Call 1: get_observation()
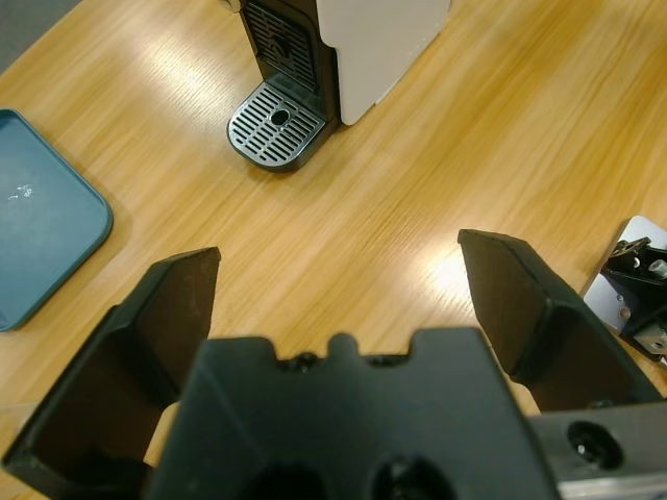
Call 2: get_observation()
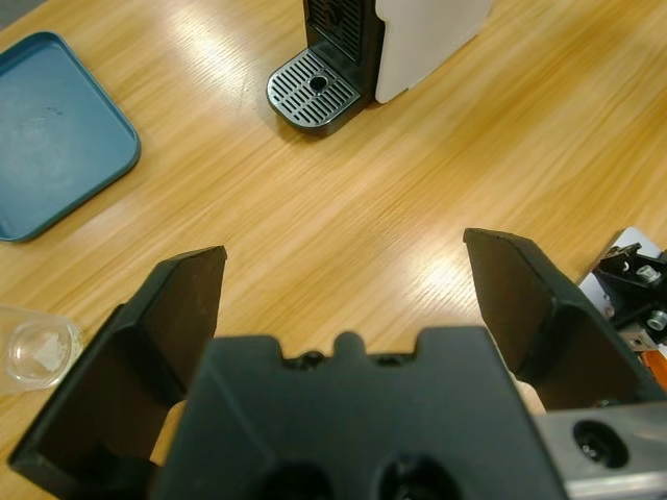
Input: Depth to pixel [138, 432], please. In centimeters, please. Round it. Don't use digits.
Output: seven centimetres
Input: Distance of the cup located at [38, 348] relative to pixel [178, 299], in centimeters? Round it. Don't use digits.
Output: thirty centimetres
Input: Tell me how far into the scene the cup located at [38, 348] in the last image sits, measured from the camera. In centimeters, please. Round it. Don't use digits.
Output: twenty-seven centimetres
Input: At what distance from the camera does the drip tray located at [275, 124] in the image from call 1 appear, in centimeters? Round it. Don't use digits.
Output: thirty-one centimetres
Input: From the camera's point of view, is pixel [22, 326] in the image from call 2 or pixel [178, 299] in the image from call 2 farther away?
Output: pixel [22, 326] in the image from call 2
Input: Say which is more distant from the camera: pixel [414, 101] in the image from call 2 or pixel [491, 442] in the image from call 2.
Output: pixel [414, 101] in the image from call 2
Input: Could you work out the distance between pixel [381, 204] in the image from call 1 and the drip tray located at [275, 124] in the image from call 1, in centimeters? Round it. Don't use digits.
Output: thirteen centimetres
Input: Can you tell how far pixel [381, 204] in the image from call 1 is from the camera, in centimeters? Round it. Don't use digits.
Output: thirty-one centimetres
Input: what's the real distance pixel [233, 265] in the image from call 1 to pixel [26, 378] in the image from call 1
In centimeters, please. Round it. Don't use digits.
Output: twenty-two centimetres
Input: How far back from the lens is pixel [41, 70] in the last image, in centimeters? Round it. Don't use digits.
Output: thirty-four centimetres
